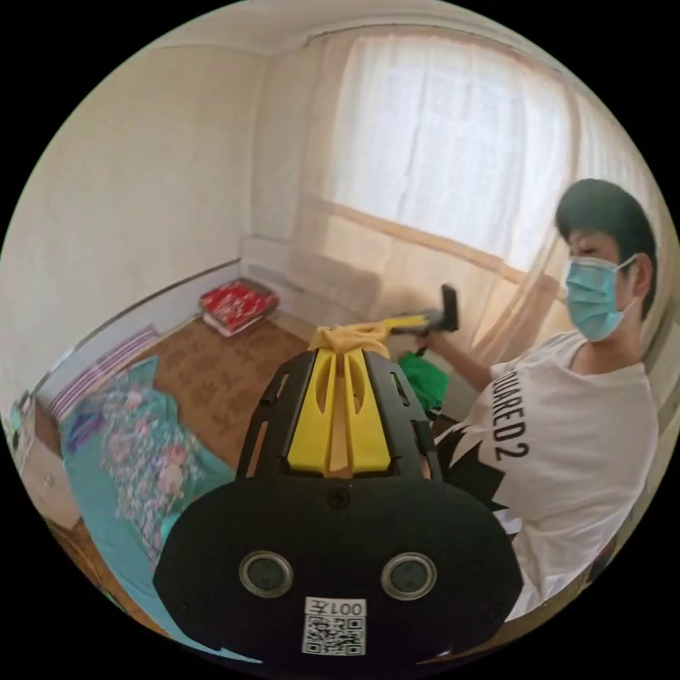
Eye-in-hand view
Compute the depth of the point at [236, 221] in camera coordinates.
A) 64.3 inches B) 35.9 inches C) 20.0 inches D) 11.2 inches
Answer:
A) 64.3 inches
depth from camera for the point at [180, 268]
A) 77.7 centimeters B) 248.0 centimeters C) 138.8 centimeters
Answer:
C) 138.8 centimeters
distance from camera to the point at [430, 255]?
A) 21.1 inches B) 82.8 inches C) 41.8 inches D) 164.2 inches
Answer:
C) 41.8 inches
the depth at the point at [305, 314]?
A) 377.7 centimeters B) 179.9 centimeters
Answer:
B) 179.9 centimeters
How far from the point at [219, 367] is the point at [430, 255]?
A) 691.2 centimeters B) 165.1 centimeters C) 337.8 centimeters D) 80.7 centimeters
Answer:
B) 165.1 centimeters
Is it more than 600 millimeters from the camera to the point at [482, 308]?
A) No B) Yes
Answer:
B) Yes
